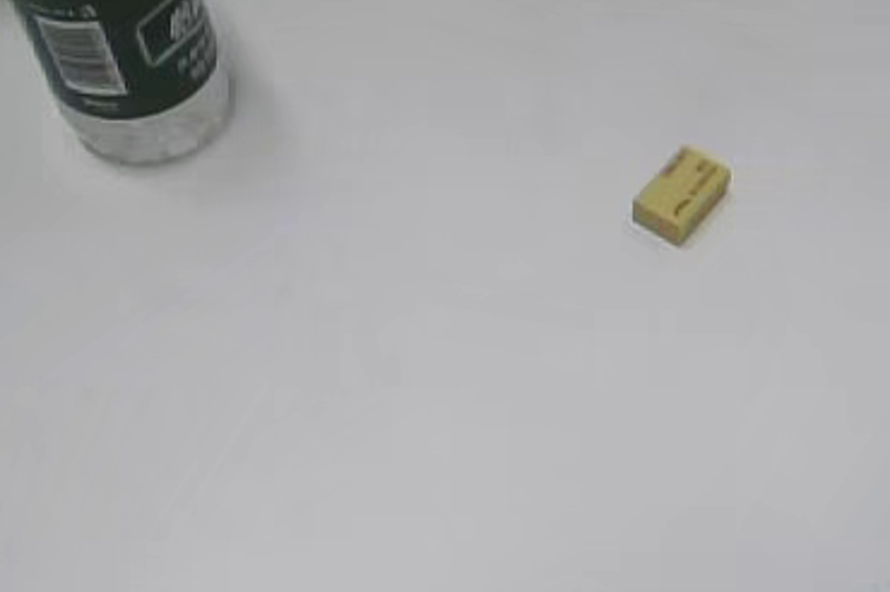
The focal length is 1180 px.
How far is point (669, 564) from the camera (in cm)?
35.2
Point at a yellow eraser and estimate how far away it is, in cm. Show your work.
Location: (691, 186)
Edge pixels: (651, 229), (713, 158)
Size in the image = √((713 - 651)² + (229 - 158)²) = 94 px
Physical size ≈ 3.4 cm
Distance from the camera = focal length × physical size / size in the image = 1180 × 3.4 / 94 = 42.7 cm
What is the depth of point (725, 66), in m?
0.451
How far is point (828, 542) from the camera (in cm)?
35.7
